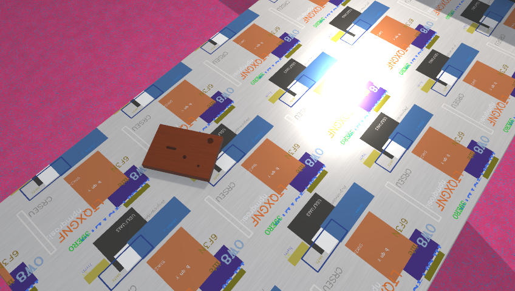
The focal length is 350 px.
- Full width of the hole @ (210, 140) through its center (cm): 1.3 cm
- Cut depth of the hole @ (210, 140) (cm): 0.8 cm
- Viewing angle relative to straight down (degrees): 30°
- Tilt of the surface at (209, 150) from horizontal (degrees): 0°
